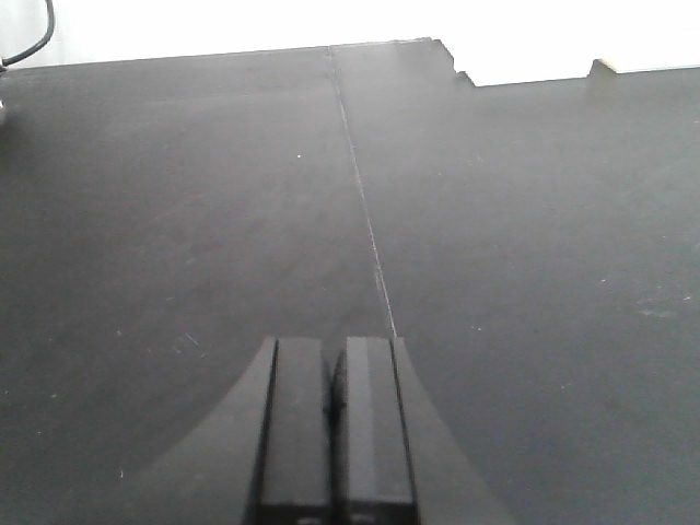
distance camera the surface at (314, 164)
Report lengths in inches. The camera is separated from the surface at (314, 164) by 19.0 inches.
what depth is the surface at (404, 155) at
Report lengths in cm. The depth of the surface at (404, 155) is 48.6 centimeters.
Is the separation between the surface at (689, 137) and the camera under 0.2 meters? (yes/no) No
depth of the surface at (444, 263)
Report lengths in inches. Relative to the camera, the surface at (444, 263) sits at a depth of 14.1 inches.
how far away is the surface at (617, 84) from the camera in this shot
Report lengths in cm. From the viewpoint of this photo, the surface at (617, 84) is 58.9 centimeters away.
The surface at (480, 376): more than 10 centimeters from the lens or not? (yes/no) Yes
